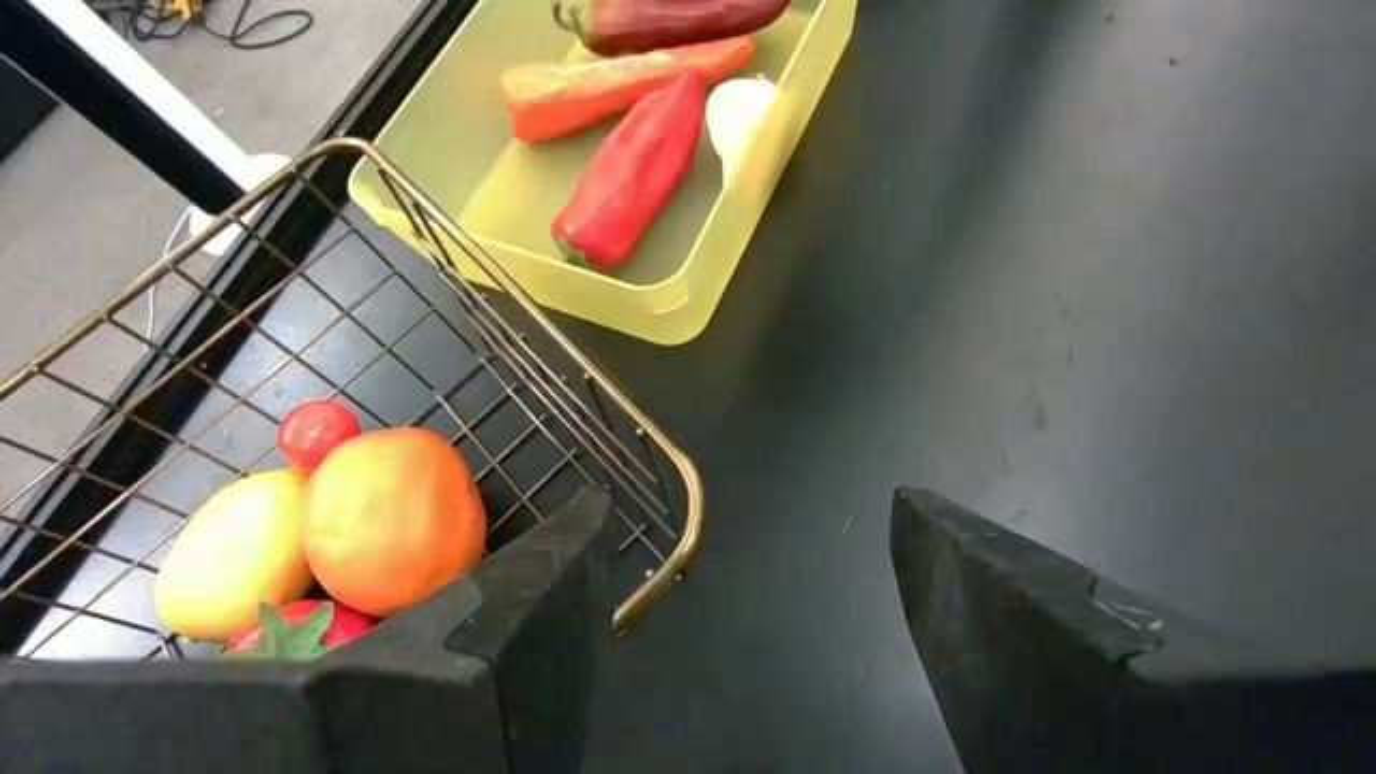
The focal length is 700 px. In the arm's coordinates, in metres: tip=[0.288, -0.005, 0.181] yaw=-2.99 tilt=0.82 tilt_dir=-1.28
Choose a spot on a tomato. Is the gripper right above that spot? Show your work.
Tomato: at (317, 426)
Where the gripper would land: (792, 649)
Error right in the image ≈ -0.198 m
Error up in the image ≈ 0.090 m
Image right, in the arm's axes = (cos(yaw), sin(yaw)) = (cos(-2.99), sin(-2.99)) = (-0.989, -0.151)
Image up, in the arm's axes = (-sin(yaw), cos(yaw)) = (0.151, -0.989)
Move = error right × image right + error up × image up = -0.198 × (-0.989, -0.151) + 0.090 × (0.151, -0.989) = (0.209, -0.059) m
Goal = tip + move = (0.288, -0.005) + (0.209, -0.059) = (0.497, -0.064) m
Length of the move = √(0.209² + (-0.059)²) = 0.217 m
Lined up (within 0.02 m)? 0.217 ≥ 0.02, so no
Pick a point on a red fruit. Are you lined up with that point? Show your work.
Red fruit: at (304, 626)
Where the gripper would land: (792, 649)
Error right in the image ≈ -0.177 m
Error up in the image ≈ 0.005 m
Image right, in the arm's axes = (cos(yaw), sin(yaw)) = (cos(-2.99), sin(-2.99)) = (-0.989, -0.151)
Image up, in the arm's axes = (-sin(yaw), cos(yaw)) = (0.151, -0.989)
Move = error right × image right + error up × image up = -0.177 × (-0.989, -0.151) + 0.005 × (0.151, -0.989) = (0.176, 0.022) m
Goal = tip + move = (0.288, -0.005) + (0.176, 0.022) = (0.464, 0.017) m
Length of the move = √(0.176² + 0.022²) = 0.177 m
Lined up (within 0.02 m)? 0.177 ≥ 0.02, so no
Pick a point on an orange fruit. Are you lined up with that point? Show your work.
Orange fruit: at (394, 504)
Where the gripper would land: (792, 649)
Error right in the image ≈ -0.145 m
Error up in the image ≈ 0.049 m
Image right, in the arm's axes = (cos(yaw), sin(yaw)) = (cos(-2.99), sin(-2.99)) = (-0.989, -0.151)
Image up, in the arm's axes = (-sin(yaw), cos(yaw)) = (0.151, -0.989)
Move = error right × image right + error up × image up = -0.145 × (-0.989, -0.151) + 0.049 × (0.151, -0.989) = (0.151, -0.027) m
Goal = tip + move = (0.288, -0.005) + (0.151, -0.027) = (0.439, -0.032) m
Length of the move = √(0.151² + (-0.027)²) = 0.153 m
Lined up (within 0.02 m)? 0.153 ≥ 0.02, so no
